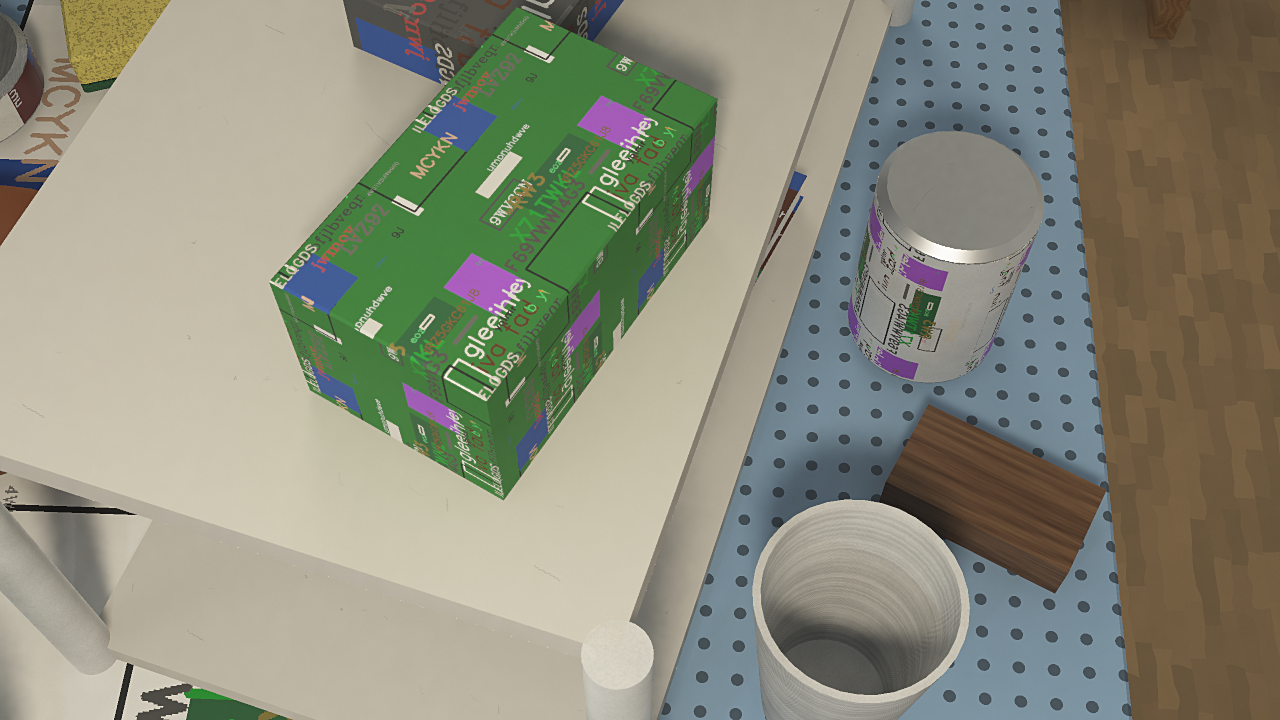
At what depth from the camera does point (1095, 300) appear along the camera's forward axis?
1.739 metres

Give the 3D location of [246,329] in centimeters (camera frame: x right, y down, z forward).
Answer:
(-12.9, -1.0, 47.5)

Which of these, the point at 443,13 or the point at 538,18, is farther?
the point at 443,13

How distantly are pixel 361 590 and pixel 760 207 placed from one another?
0.265 m

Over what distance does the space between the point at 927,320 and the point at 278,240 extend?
0.307 metres

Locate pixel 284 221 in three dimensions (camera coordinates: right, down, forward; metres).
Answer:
(-0.122, -0.048, 0.498)

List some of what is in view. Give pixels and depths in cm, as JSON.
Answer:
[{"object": "block", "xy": [993, 498], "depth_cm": 65.6}, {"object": "box", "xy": [501, 248], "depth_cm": 41.6}]

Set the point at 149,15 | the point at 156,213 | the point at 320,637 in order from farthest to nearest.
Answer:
the point at 149,15, the point at 320,637, the point at 156,213

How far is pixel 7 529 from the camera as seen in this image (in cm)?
52.6

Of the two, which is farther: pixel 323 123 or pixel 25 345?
pixel 323 123

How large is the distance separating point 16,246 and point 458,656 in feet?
0.825

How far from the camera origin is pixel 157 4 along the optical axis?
0.806 metres

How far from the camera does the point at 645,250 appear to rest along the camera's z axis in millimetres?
452

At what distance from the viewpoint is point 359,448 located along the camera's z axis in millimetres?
453

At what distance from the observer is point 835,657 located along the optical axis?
25.08 inches

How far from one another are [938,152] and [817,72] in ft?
0.440

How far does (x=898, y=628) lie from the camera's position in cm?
59.9

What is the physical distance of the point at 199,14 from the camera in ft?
1.800
